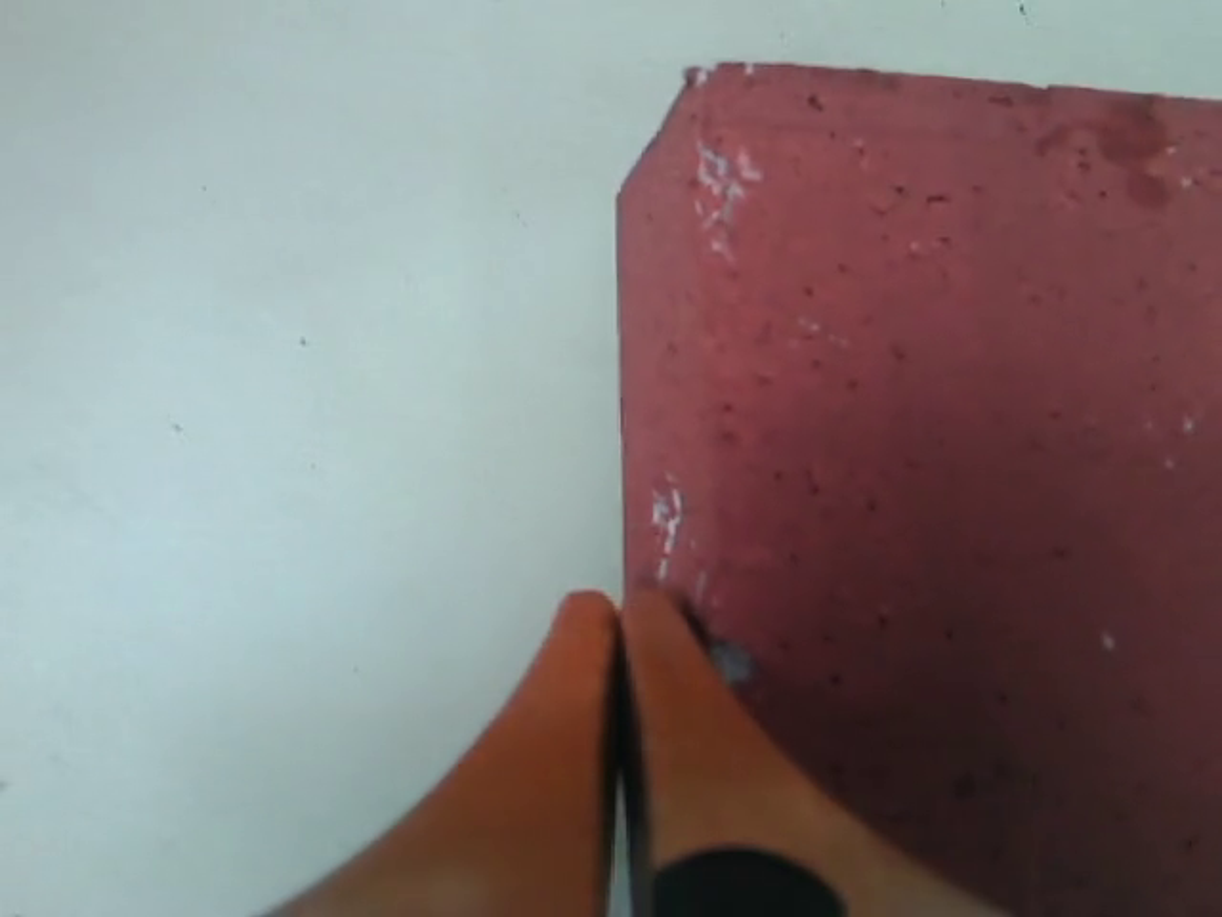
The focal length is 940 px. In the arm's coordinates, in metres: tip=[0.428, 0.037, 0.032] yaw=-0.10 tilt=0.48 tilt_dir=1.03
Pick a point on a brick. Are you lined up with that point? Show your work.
Brick: pixel (917, 480)
Spot straight below the gripper: (559, 617)
Gap right in the image ~ 0.033 m
Gap up in the image ~ 0.023 m
Image right, in the arm's axes = (cos(yaw), sin(yaw)) = (cos(-0.10), sin(-0.10)) = (0.995, -0.100)
Image up, in the arm's axes = (-sin(yaw), cos(yaw)) = (0.100, 0.995)
Move = gap right * image right + gap up * image up = 0.033 * (0.995, -0.100) + 0.023 * (0.100, 0.995) = (0.035, 0.020) m
Target = tip + move = (0.428, 0.037) + (0.035, 0.020) = (0.463, 0.057) m
Distance to move = sqrt(0.035**2 + 0.020**2) = 0.040 m
Lined up (within 0.02 m)? 0.040 >= 0.02, so no
